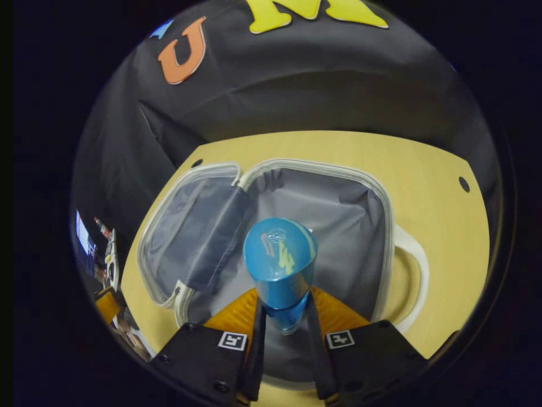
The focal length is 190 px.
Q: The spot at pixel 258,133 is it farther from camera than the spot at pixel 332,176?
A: yes
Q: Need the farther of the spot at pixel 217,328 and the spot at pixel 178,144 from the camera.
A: the spot at pixel 178,144
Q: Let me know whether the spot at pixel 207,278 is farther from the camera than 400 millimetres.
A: no
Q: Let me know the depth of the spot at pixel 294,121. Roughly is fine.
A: around 501 millimetres
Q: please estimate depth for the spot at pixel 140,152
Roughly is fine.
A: around 564 millimetres
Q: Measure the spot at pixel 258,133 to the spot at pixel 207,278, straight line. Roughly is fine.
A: around 540 millimetres
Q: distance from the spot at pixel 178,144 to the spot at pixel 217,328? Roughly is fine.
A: around 688 millimetres
